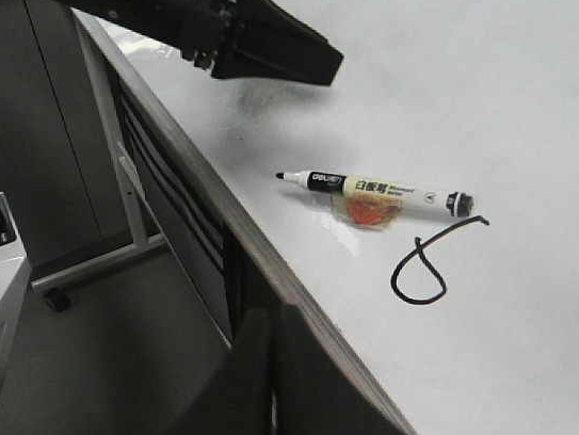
Prompt: What's the distance to the point at [444, 392] from the camera position?
a) 30.8 cm
b) 54.7 cm
Response: a

Prompt: closer to camera: the point at [48, 302] or the point at [484, 419]?
a) the point at [48, 302]
b) the point at [484, 419]
Response: b

Prompt: For my depth test, please say which of the point at [267, 328] and the point at [83, 171] is the farther object.
a) the point at [83, 171]
b) the point at [267, 328]
Response: a

Prompt: Next: depth of the point at [163, 297] minus depth of the point at [359, 76].
a) 61.7 cm
b) 39.4 cm
c) 96.6 cm
d) 151.2 cm
Response: c

Prompt: Find the distance between the point at [444, 392] and the point at [484, 419].
a) 2.4 cm
b) 3.7 cm
Response: a

Prompt: What's the 3D distance the point at [83, 171] to the point at [359, 76]?
a) 192.0 cm
b) 22.8 cm
c) 46.4 cm
d) 94.4 cm
Response: d

